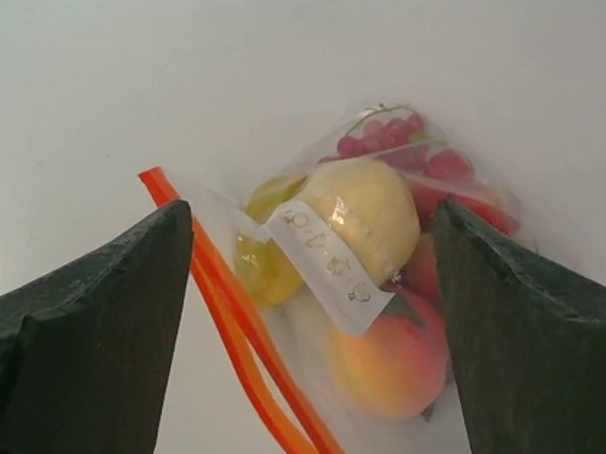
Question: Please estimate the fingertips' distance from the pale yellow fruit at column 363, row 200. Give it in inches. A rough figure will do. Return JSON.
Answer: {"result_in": 7}

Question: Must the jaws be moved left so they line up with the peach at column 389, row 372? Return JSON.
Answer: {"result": false}

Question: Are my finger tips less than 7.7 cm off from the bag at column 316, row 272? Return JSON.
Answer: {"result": false}

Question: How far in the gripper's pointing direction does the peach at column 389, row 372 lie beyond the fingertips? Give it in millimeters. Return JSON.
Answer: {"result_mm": 18}

